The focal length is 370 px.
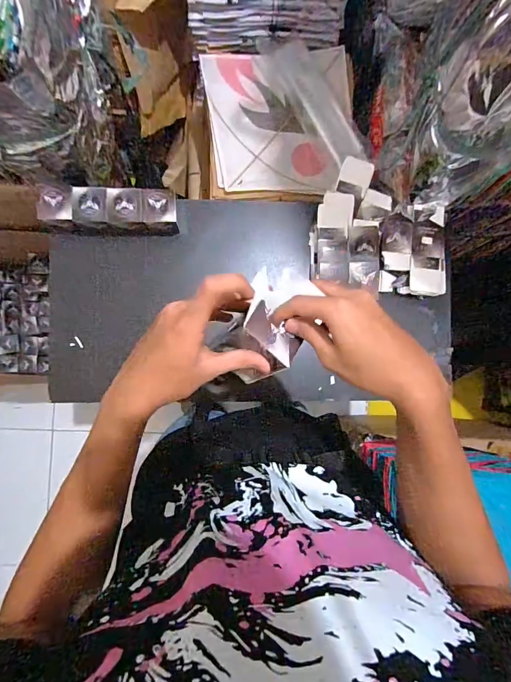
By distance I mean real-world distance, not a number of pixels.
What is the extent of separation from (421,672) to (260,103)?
3.232 ft

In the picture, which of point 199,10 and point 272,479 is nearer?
point 272,479

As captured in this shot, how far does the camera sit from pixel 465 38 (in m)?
0.56

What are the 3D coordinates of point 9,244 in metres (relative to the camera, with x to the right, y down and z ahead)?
(-0.842, -0.331, 1.269)

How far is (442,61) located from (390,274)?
35.6 centimetres

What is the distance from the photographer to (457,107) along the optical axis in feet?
1.92

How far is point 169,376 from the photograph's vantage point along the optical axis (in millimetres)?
330

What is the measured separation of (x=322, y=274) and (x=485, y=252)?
0.57 m

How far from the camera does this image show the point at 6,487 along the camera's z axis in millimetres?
1507

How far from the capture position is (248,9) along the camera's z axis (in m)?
0.85

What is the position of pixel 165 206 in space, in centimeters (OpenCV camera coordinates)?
(-16.0, -23.8, 65.7)

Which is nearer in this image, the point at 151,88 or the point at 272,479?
the point at 272,479

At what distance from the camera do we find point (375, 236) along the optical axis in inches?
28.23

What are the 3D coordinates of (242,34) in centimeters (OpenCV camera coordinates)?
(-3.1, -73.8, 89.3)

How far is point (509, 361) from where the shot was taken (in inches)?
51.37

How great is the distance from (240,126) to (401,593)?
36.11 inches

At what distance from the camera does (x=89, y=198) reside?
64.4 centimetres

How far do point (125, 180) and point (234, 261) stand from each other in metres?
0.71

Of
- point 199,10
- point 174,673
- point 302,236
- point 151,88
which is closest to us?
point 174,673

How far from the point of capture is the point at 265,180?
2.810 feet

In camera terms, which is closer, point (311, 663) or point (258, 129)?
point (311, 663)

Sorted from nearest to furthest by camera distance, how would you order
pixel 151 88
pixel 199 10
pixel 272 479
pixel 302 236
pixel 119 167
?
pixel 272 479 < pixel 302 236 < pixel 199 10 < pixel 151 88 < pixel 119 167
